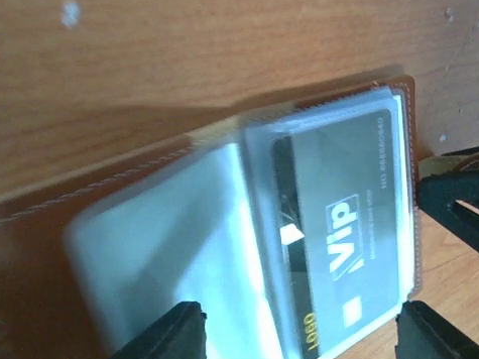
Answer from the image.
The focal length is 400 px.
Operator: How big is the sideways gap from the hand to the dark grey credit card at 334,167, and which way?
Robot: Just about 0.012 metres to the right.
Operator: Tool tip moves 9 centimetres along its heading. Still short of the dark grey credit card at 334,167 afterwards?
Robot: No.
